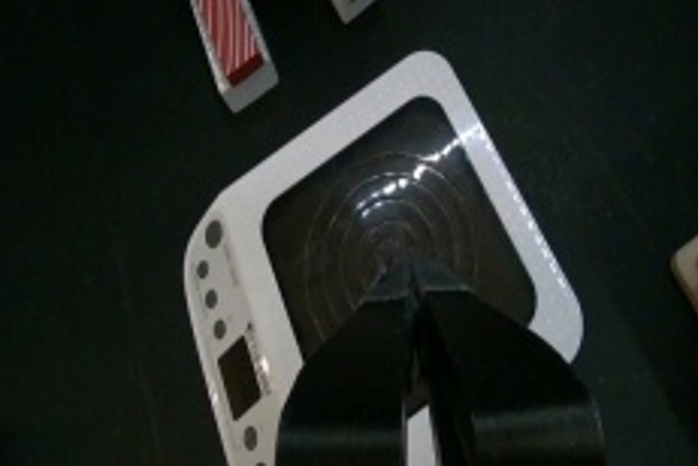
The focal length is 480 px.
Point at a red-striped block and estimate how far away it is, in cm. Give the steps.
Pixel: (234, 43)
Opposite edges: (206, 26), (243, 11)
Size in pixels = sqrt((243 - 206)^2 + (26 - 11)^2) = 40 px
Real size: about 2.7 cm
Distance = focal length * real size / size in pixels = 480 * 2.7 / 40 = 32.4 cm
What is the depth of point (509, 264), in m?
0.238
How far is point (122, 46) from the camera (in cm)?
38.0
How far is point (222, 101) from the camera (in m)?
0.340
